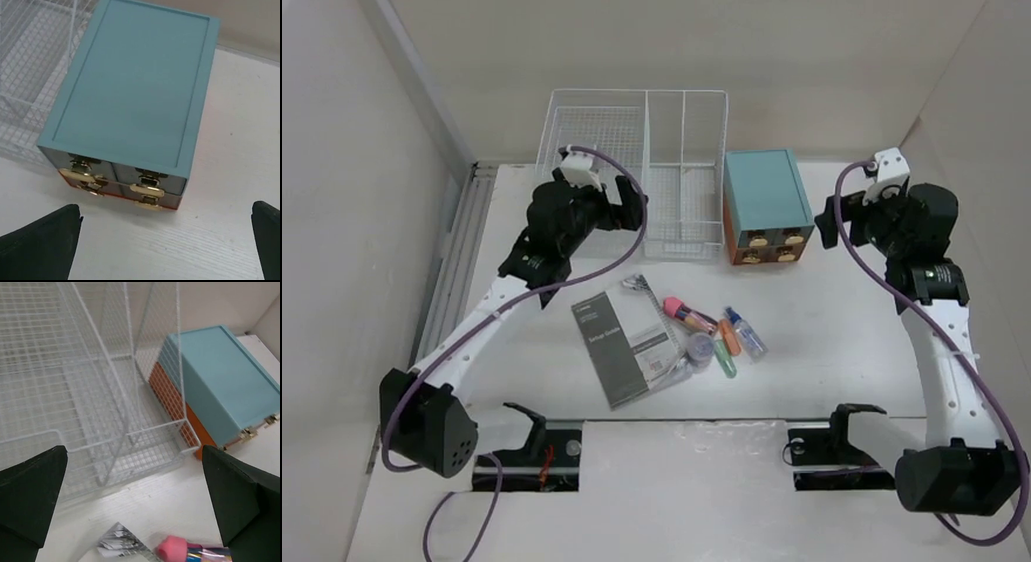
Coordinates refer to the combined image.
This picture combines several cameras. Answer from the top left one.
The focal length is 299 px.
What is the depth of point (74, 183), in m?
0.418
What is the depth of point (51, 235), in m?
0.115
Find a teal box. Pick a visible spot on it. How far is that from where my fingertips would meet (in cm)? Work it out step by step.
Where the fingertips would meet: at (165, 209), depth: about 14.9 cm
Teal box: at (137, 86), depth: about 34.2 cm
Forward = object depth - fingertip depth = 34.2 - 14.9 = 19.3 cm
Right of the fingertips: about -3.9 cm
Down from the fingertips: about -11.7 cm
Total distance = sqrt(forward^2 + right^2 + down^2) = sqrt(19.3^2 + (-3.9)^2 + (-11.7)^2) = 22.9 cm
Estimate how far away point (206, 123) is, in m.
0.501
